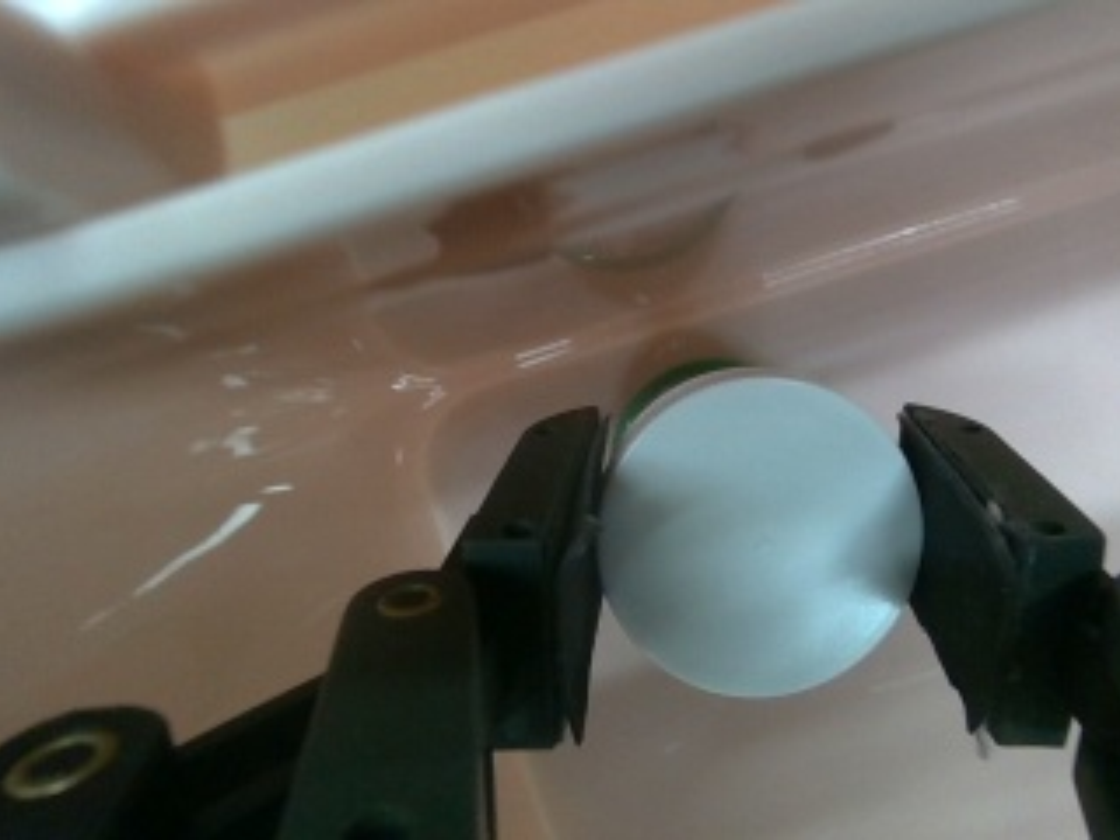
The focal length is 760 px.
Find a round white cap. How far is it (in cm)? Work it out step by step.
Position in the image: (761, 540)
Endpoints: (600, 511), (923, 552)
Apparent size = √((923 − 600)² + (552 − 511)²) = 326 px
Real size ≈ 4.0 cm
Depth = focal length × real size ÷ apparent size = 760 × 4.0 ÷ 326 = 9.3 cm
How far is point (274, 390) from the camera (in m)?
0.15
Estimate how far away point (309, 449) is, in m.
0.15
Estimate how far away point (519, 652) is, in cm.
7.6
